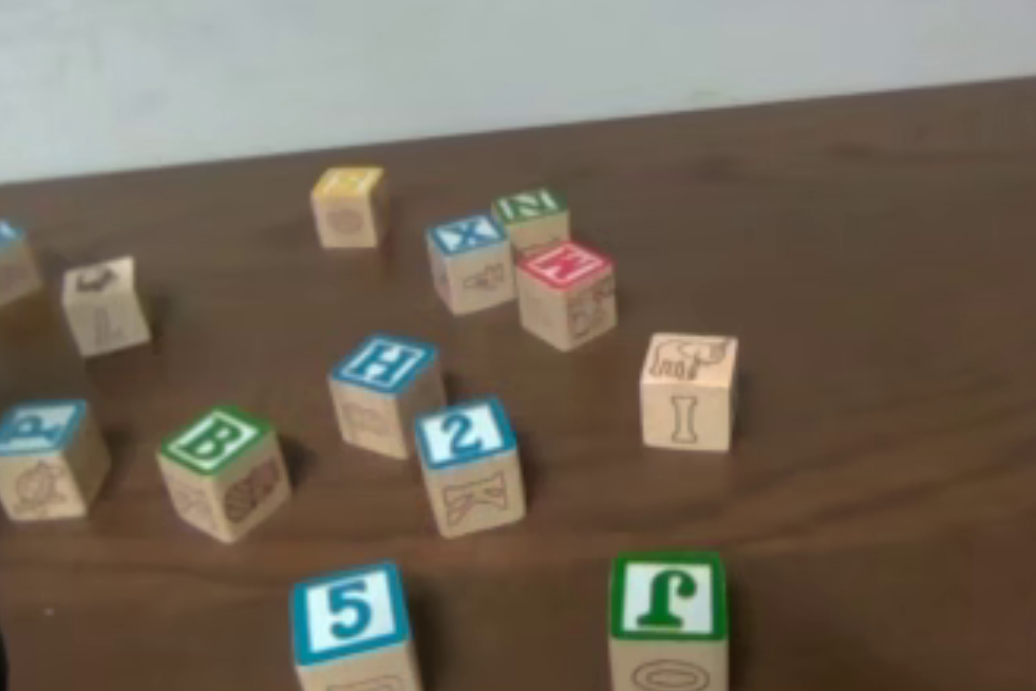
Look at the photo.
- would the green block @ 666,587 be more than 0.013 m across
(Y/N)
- Y
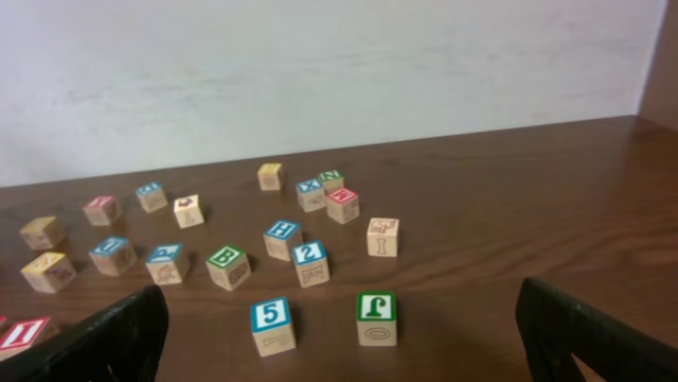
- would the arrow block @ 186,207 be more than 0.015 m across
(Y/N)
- Y
